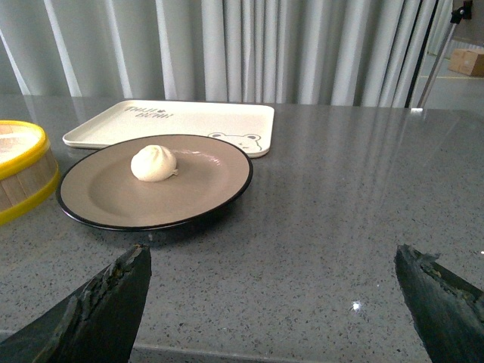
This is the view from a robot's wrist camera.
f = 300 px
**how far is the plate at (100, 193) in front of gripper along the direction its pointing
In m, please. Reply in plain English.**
Moving straight along its axis, the tool tip reaches the level of the plate at (100, 193) after 0.225 meters.

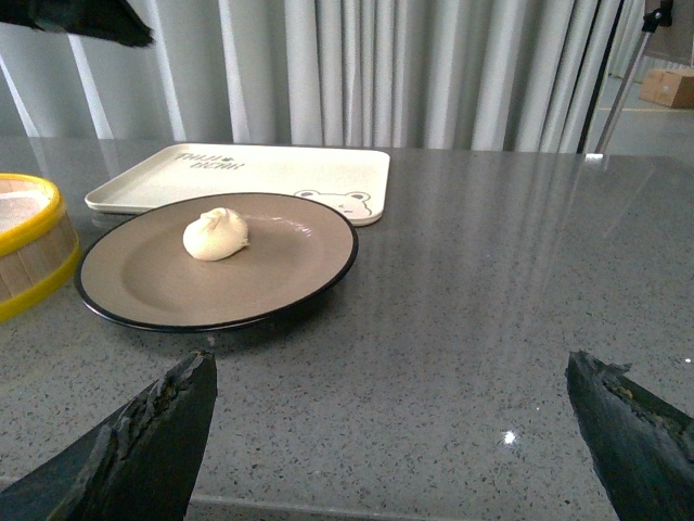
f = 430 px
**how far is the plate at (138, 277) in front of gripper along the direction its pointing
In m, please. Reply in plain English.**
Moving straight along its axis, the tool tip reaches the level of the plate at (138, 277) after 0.224 meters.

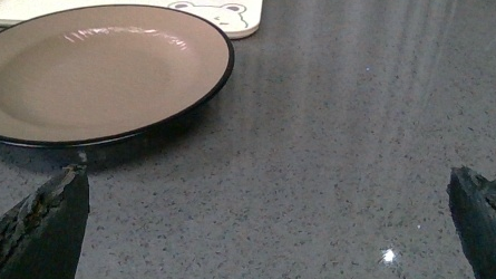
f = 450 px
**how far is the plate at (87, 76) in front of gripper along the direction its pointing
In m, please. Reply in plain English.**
Moving straight along its axis, the tool tip reaches the level of the plate at (87, 76) after 0.264 meters.

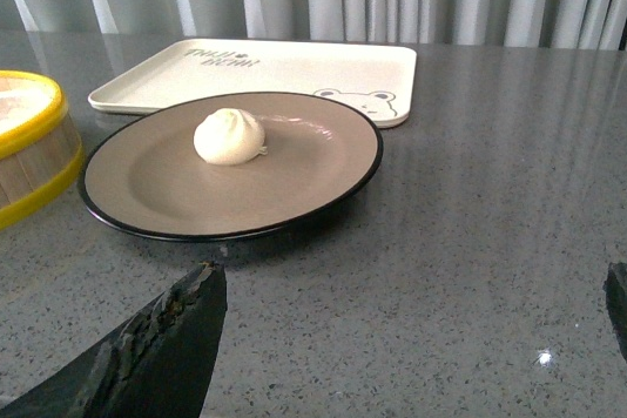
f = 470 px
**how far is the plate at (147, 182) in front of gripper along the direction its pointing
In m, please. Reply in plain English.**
Moving straight along its axis, the tool tip reaches the level of the plate at (147, 182) after 0.227 meters.

